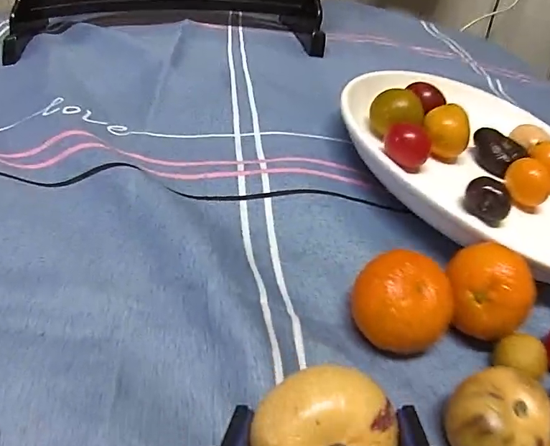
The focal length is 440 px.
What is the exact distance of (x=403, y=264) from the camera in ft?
0.585

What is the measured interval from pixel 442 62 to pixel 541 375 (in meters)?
0.447

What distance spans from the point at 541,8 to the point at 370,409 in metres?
1.459

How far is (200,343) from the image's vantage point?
6.61 inches

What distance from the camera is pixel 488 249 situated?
0.606ft

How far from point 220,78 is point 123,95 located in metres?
0.083

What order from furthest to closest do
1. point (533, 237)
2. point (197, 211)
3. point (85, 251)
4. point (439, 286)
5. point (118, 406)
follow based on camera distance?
point (533, 237), point (197, 211), point (85, 251), point (439, 286), point (118, 406)

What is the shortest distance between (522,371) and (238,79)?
0.313m

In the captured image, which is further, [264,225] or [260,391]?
[264,225]

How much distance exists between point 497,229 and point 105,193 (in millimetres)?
237

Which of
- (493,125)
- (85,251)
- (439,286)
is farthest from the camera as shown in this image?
(493,125)

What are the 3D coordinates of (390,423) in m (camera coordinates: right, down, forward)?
(0.030, 0.052, 0.104)

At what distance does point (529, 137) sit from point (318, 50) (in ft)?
0.818

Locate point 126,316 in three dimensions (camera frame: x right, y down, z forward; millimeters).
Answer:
(-63, 37, 174)

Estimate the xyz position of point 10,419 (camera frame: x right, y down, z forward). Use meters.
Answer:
(-0.100, 0.066, 0.129)

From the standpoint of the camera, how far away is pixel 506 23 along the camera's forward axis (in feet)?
3.665

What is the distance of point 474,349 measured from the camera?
0.618ft

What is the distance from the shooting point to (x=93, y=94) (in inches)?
12.60

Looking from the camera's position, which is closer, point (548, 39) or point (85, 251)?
point (85, 251)

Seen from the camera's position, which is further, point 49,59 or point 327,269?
point 49,59

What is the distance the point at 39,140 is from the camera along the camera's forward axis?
0.257 meters

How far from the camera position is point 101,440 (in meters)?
0.130

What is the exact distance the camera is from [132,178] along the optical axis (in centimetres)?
23.0
